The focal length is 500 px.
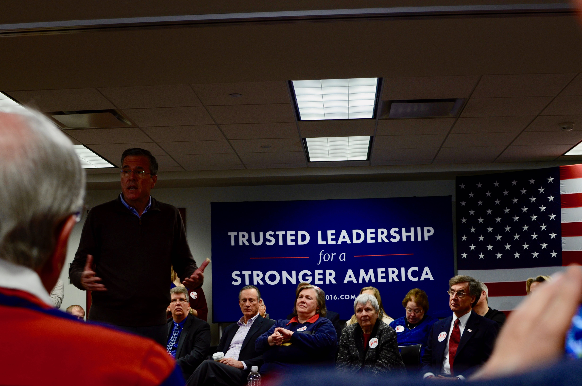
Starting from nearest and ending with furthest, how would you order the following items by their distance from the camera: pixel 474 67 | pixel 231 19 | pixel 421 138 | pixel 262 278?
pixel 231 19
pixel 474 67
pixel 421 138
pixel 262 278

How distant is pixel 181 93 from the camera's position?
428 cm

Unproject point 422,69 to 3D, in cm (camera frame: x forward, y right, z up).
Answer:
(380, 100, 94)

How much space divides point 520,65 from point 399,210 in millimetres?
3633

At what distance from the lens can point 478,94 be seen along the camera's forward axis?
441 cm

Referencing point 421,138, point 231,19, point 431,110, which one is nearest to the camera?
point 231,19

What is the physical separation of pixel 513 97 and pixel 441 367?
7.98ft

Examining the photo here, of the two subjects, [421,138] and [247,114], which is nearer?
[247,114]

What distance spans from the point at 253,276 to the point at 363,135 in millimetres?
2673

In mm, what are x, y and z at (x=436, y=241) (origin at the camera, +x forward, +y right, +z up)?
(7020, 2031, -671)

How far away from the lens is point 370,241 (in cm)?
714

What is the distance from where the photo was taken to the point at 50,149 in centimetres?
51

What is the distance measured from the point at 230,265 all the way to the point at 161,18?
15.1ft

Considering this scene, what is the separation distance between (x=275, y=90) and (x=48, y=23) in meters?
1.80

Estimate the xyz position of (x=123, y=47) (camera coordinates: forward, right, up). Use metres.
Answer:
(3.35, -1.12, 0.97)

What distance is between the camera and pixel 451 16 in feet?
9.95

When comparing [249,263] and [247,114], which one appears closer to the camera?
[247,114]

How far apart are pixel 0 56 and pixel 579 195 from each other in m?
6.32

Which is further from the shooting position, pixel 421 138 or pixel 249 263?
pixel 249 263

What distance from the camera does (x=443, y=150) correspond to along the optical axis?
247 inches

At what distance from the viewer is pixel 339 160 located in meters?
6.84

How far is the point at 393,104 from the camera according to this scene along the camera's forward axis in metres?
4.70

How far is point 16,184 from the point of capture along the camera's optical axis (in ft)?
1.56
